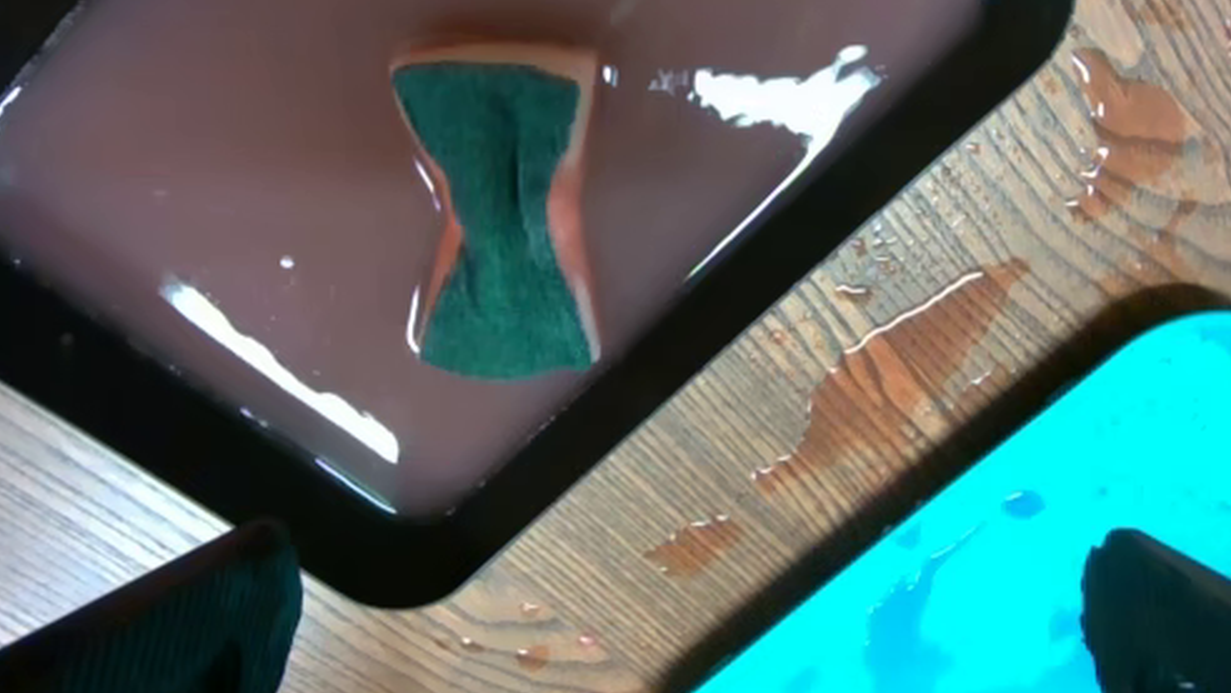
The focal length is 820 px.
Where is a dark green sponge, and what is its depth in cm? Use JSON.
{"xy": [486, 111], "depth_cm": 20.4}
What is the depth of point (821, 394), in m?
0.284
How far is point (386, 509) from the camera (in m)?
0.274
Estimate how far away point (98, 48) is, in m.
0.211
